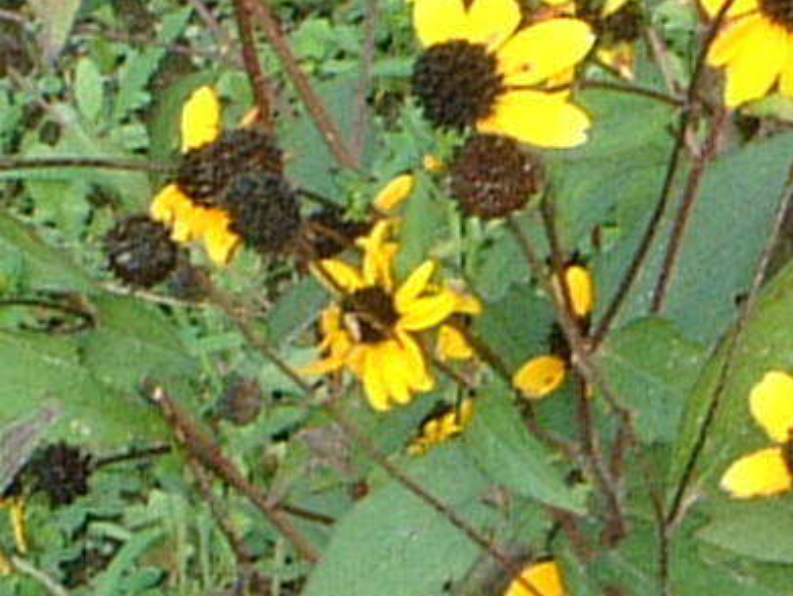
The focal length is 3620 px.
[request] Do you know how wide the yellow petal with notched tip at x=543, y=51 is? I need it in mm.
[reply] 9
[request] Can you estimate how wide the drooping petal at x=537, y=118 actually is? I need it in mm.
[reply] 9
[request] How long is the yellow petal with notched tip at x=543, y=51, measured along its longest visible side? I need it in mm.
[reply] 17
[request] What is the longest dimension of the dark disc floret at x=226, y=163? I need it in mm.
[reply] 18
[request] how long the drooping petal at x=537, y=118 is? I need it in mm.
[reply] 17
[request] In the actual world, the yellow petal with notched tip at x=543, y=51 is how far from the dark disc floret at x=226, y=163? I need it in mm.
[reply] 55
